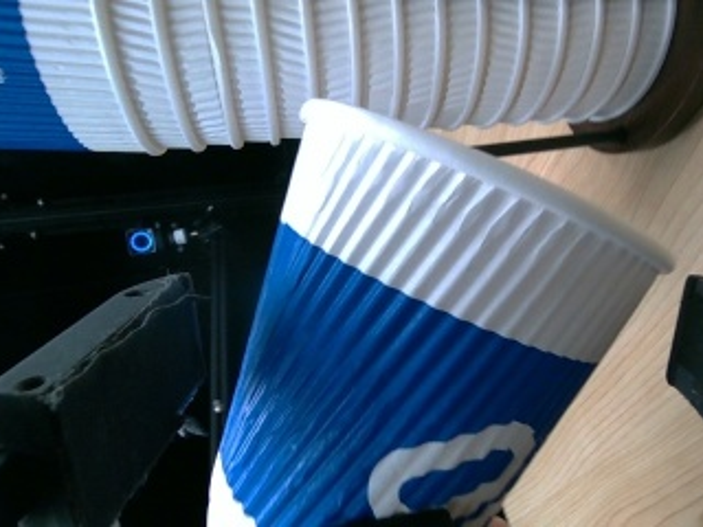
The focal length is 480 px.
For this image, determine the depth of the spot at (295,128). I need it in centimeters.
Depth: 19 cm.
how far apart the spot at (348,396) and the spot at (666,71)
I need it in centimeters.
About 20 cm apart.
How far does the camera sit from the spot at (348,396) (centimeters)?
About 7 cm from the camera.
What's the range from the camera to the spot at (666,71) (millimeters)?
About 180 mm.
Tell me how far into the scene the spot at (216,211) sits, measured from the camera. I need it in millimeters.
The camera is 1432 mm from the spot at (216,211).
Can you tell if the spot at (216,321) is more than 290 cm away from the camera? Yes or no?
no
